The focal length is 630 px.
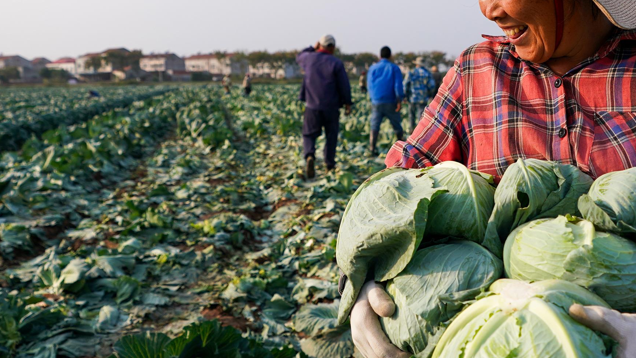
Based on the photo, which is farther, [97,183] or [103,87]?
[103,87]

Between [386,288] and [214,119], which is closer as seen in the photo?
[386,288]

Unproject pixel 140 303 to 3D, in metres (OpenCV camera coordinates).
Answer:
(-1.41, 0.99, 5.32)

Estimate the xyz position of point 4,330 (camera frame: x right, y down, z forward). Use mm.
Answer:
(-2013, 978, 4403)

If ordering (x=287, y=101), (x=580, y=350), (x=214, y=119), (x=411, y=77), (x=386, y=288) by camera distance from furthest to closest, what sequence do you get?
(x=287, y=101), (x=214, y=119), (x=411, y=77), (x=386, y=288), (x=580, y=350)

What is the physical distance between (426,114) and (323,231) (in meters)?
4.97

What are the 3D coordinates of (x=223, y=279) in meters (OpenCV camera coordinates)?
(-0.83, 0.90, 5.89)

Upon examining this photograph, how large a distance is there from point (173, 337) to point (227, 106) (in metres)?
25.6

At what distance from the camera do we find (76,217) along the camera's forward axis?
835cm

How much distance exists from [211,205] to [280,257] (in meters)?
2.63

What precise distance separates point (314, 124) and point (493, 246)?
8.42m

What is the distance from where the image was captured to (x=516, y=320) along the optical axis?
1233 millimetres

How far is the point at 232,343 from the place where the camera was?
10.9 feet

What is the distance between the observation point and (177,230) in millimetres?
7237

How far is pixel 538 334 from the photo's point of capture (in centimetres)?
118

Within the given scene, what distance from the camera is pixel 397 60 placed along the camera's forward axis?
1440 centimetres

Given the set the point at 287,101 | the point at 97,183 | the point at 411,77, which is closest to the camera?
the point at 97,183

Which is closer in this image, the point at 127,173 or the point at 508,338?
the point at 508,338

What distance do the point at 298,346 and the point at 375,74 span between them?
750 cm

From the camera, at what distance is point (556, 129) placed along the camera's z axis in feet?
5.79

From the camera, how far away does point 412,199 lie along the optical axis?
1417 millimetres

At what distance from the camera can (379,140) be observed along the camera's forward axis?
14207 mm

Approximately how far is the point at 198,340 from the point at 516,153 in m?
2.05
